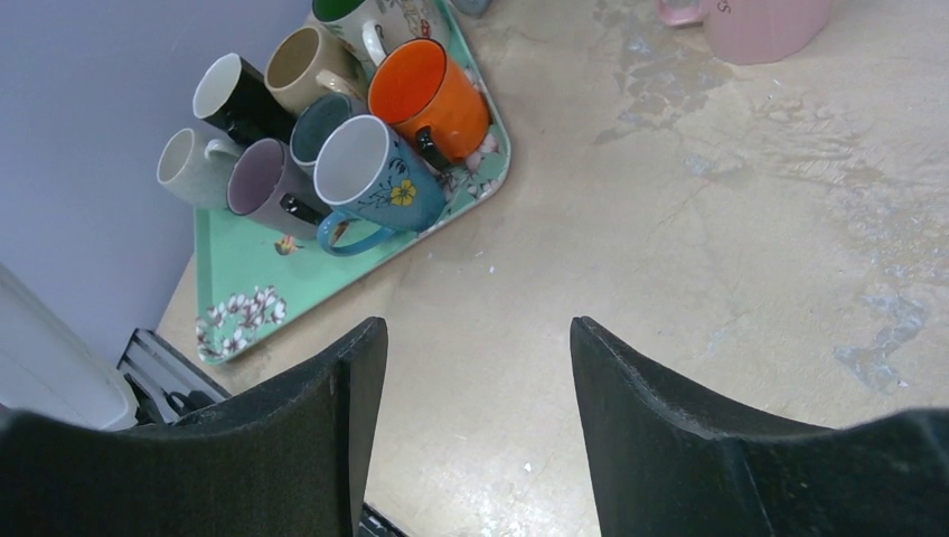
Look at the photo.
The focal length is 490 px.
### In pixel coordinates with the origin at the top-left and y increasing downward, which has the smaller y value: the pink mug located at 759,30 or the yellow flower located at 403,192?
The pink mug

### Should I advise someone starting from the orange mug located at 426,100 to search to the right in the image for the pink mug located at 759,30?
Yes

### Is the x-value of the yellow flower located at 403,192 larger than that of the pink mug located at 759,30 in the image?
No

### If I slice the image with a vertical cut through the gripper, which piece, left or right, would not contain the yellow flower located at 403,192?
Right

